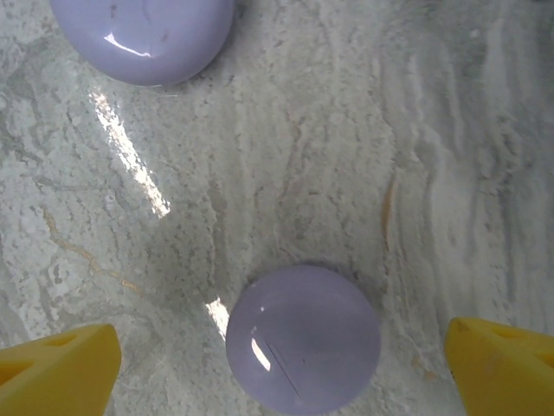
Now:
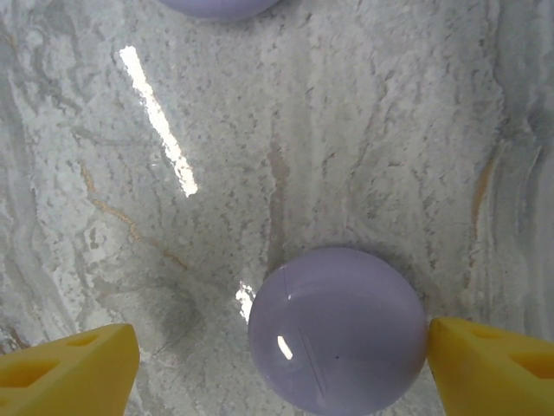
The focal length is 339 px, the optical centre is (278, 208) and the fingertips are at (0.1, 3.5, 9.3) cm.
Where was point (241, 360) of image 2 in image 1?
[199, 376]
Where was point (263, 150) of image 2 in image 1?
[203, 187]
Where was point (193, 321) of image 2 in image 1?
[152, 343]
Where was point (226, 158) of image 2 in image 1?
[172, 196]
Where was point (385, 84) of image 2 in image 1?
[299, 128]
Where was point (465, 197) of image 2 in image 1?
[374, 216]
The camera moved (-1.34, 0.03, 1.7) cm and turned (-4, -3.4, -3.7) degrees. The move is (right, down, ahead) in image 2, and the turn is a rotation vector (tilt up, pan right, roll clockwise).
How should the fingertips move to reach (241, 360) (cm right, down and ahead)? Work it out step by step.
Match in image 1: (199, 376)
Lens distortion: small
Corrected for the turn = (199, 376) rotated by (4, 3.4, 3.7) degrees = (213, 341)
Disparity in x = 213 - 241 = -28 px
Pixels from centre = 213 - 278 = -65 px
Depth = (focal length * move right - pixels from centre * move ahead) / disparity = (339 * (-1.34) - (-65) * 1.7) / (-28) = (-454.26 - (-110.5)) / (-28) = -343.76 / (-28) = 12.3 cm
Right of the camera = (x - centre x) * depth / focal length = (241 - 278) * 12.3 / 339 = -1.3 cm
Down from the camera = (y - centre y) * depth / focal length = (360 - 208) * 12.3 / 339 = 5.5 cm
From the fingertips = (right, down, depth) - fingertips = (-1.3, 5.5, 12.3) - (0.1, 3.5, 9.3) = (-1.4, 2.0, 3.0) cm
Is that point where the fingertips would close? no
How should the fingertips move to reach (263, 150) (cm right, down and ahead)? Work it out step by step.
Match in image 1: (203, 187)
Lens distortion: small
Corrected for the turn = (203, 187) rotated by (4, 3.4, 3.7) degrees = (226, 159)
Disparity in x = 226 - 263 = -37 px
Pixels from centre = 226 - 278 = -52 px
Depth = (focal length * move right - pixels from centre * move ahead) / disparity = (339 * (-1.34) - (-52) * 1.7) / (-37) = (-454.26 - (-88.4)) / (-37) = -365.86 / (-37) = 9.9 cm
Right of the camera = (x - centre x) * depth / focal length = (263 - 278) * 9.9 / 339 = -0.4 cm
Down from the camera = (y - centre y) * depth / focal length = (150 - 208) * 9.9 / 339 = -1.7 cm
From the fingertips = (right, down, depth) - fingertips = (-0.4, -1.7, 9.9) - (0.1, 3.5, 9.3) = (-0.5, -5.2, 0.6) cm
Is that point where the fingertips would close? no
